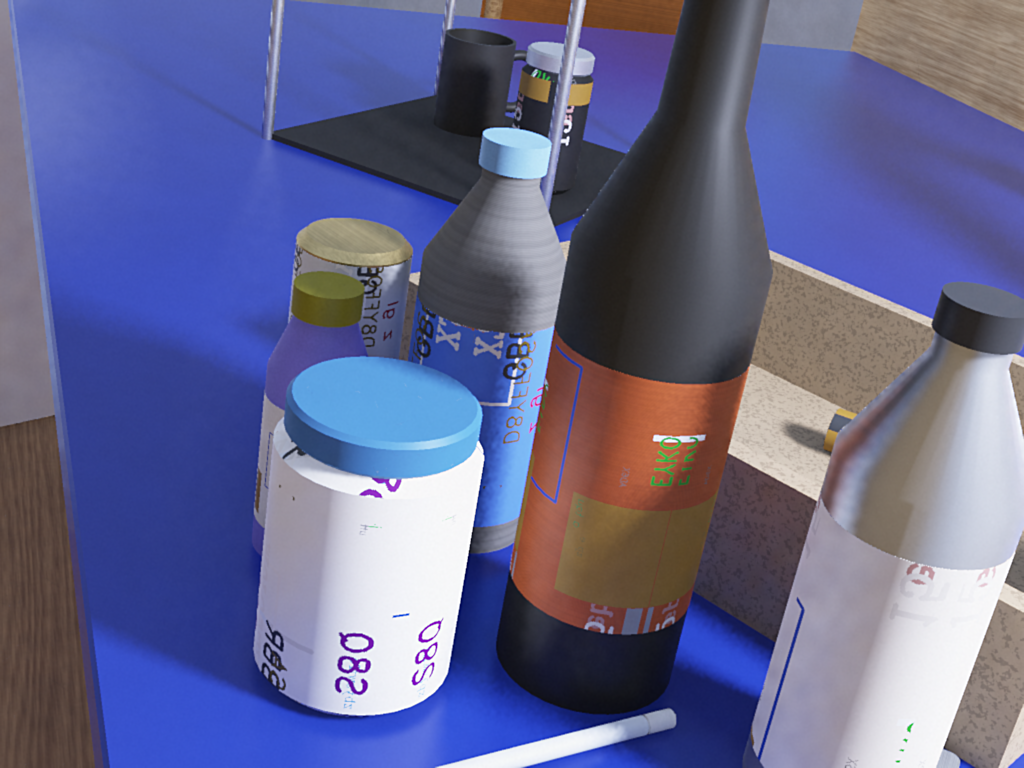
(1) To pick up the jar seen at (366, 534), how wide is it across (m)? Just the number.
Solution: 0.076
(2) how long is the jar seen at (366, 534) actually, not in the image
Give it in m. Just the number.
Solution: 0.137
(3) What's the spatial distance between the mug seen at (475, 81) and the bottle seen at (903, 555) (m)? Just the number.
Solution: 0.881
(4) Please tell me the depth of the jar seen at (366, 534) as seen from the camera. Give it in m. Just the number.
Solution: 0.491
